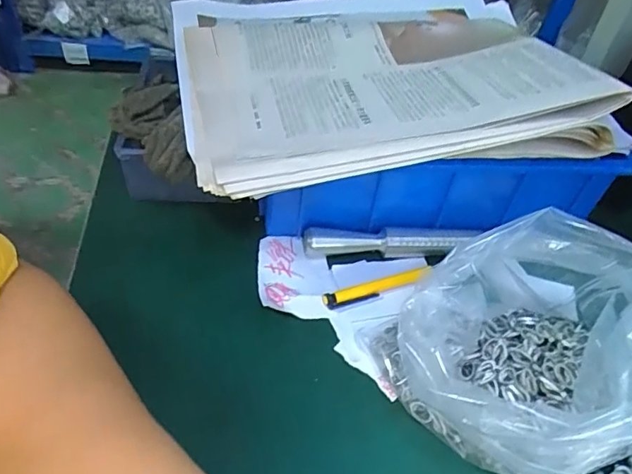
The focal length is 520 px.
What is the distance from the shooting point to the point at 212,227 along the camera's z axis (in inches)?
16.31

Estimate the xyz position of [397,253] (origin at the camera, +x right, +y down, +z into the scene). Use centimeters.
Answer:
(6.2, 1.2, 39.5)

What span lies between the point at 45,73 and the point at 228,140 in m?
2.28

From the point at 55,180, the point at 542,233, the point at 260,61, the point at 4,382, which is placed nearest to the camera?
the point at 4,382

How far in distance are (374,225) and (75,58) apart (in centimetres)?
232.5

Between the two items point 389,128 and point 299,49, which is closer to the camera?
point 389,128

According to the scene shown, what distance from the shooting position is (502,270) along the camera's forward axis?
0.36 metres

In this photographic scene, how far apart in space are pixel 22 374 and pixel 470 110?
0.29m

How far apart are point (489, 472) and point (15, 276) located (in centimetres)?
27.9

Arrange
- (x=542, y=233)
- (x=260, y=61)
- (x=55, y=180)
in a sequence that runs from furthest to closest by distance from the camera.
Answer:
(x=55, y=180)
(x=260, y=61)
(x=542, y=233)

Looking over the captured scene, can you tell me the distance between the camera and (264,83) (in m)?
0.37

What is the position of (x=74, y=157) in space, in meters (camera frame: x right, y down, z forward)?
(-0.793, -0.262, 1.732)

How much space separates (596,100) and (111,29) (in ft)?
7.67

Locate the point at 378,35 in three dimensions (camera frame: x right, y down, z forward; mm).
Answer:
(51, -165, 425)

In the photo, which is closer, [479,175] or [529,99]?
[529,99]

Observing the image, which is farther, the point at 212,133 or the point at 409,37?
the point at 409,37

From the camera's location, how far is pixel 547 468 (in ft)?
0.81

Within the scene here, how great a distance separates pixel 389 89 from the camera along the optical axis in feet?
1.20

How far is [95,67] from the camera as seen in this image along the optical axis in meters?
2.24

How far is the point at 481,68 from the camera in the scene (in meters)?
0.38

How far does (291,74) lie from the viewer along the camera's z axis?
0.38 m

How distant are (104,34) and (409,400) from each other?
7.778ft

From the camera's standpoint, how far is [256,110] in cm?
35.0
